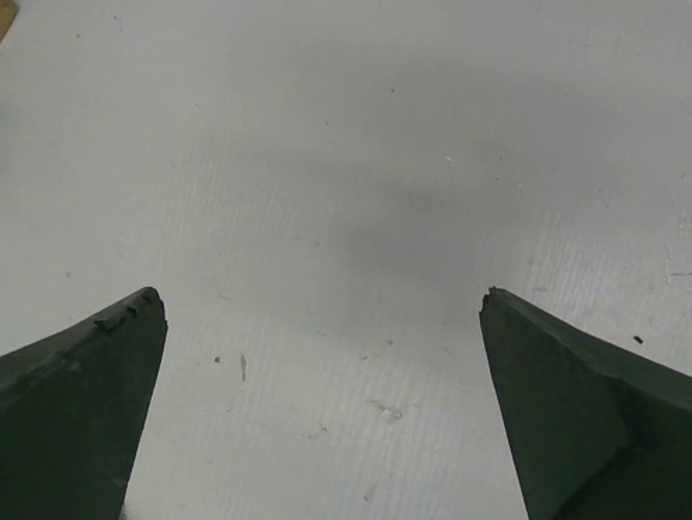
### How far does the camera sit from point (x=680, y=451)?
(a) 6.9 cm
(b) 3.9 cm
(a)

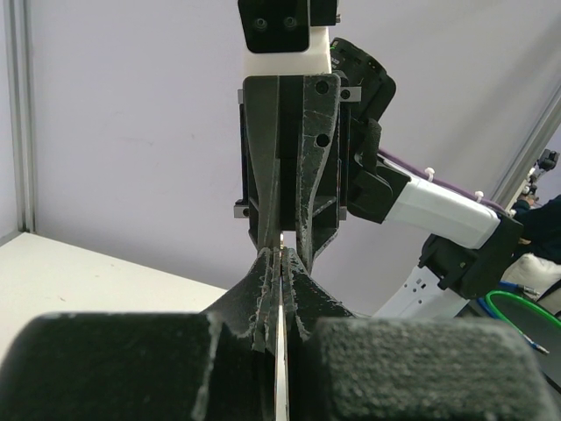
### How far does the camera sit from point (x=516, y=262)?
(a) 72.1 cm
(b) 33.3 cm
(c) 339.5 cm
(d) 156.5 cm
(d)

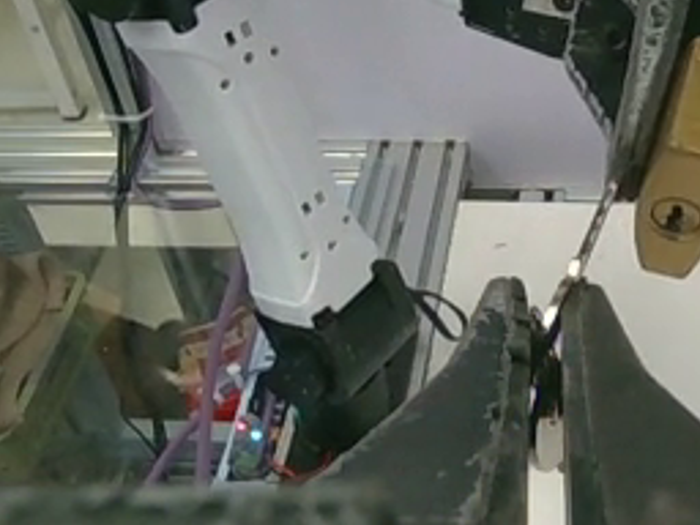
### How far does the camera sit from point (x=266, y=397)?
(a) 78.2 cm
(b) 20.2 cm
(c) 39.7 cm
(a)

